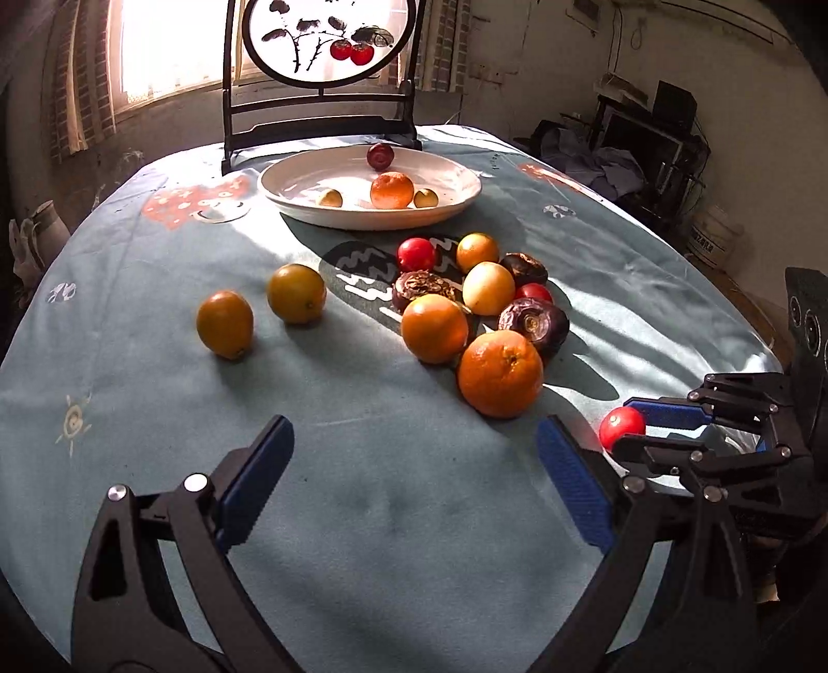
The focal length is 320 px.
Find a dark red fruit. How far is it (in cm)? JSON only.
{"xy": [381, 155], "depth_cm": 38.0}
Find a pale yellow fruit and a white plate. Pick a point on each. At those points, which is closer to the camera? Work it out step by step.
Pale yellow fruit: pixel (490, 286), depth ≈ 20.9 cm
White plate: pixel (294, 180), depth ≈ 35.3 cm
Compare the depths: 20.9 < 35.3
Answer: pale yellow fruit
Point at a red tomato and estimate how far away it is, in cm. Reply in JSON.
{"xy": [622, 421], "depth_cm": 14.3}
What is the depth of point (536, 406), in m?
0.171
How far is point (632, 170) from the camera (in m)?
1.019
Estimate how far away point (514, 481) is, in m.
0.140
